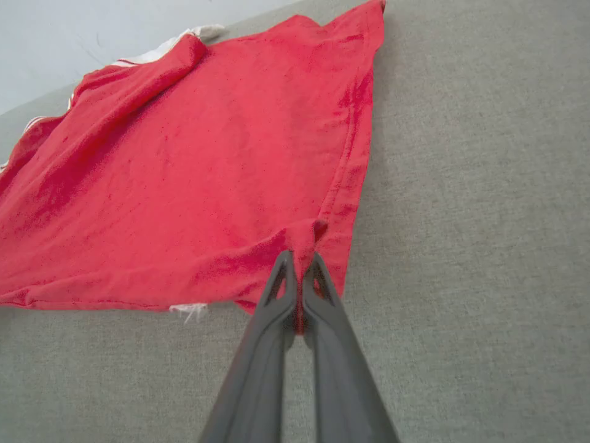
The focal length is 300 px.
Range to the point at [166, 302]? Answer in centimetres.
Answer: The z-distance from the camera to the point at [166, 302] is 19.0 centimetres.
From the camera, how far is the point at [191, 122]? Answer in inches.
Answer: The point at [191, 122] sits 9.7 inches from the camera.
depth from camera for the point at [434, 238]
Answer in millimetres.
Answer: From where the picture was taken, the point at [434, 238] is about 174 millimetres away.
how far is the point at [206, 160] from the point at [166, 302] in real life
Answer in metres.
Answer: In the real scene, the point at [166, 302] and the point at [206, 160] are separated by 0.103 metres, point to point.
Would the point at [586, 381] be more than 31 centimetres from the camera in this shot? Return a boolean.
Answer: false
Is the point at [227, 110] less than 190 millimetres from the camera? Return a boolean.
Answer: false
